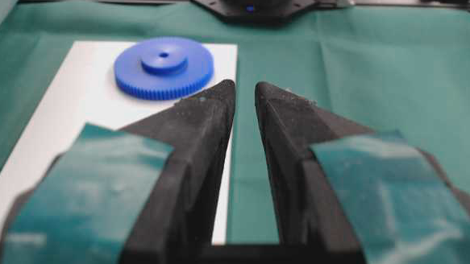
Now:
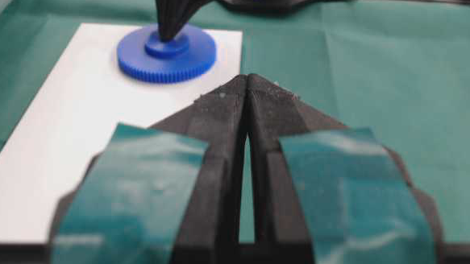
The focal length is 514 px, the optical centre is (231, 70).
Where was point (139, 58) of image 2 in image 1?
[136, 75]
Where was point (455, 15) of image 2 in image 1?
[452, 21]
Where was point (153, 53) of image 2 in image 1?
[150, 69]
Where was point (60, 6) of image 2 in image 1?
[53, 23]
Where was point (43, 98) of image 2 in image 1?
[38, 122]
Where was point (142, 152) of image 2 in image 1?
on the gripper
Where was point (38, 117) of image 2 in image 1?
[33, 143]
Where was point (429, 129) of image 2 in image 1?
[427, 142]
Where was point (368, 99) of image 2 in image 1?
[366, 112]
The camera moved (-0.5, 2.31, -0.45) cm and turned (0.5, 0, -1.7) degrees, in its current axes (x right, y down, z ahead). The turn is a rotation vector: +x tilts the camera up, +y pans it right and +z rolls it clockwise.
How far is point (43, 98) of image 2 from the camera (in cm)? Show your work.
In image 1: (38, 122)
Lens distortion: small
Corrected for the turn = (38, 122) rotated by (-0.5, 0, 1.7) degrees = (36, 121)
Disparity in y = 121 - 98 = 23 px
Pixels from centre = 121 - 70 = 51 px
Depth = (focal length * move down - pixels from centre * move ahead) / disparity = (514 * 2.31 - 51 * (-0.45)) / 23 = (1187.34 - (-22.95)) / 23 = 1210.29 / 23 = 52.6 cm
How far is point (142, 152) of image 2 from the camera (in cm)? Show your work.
In image 1: it moves with the camera, so can't triangulate
Depth: about 8.5 cm
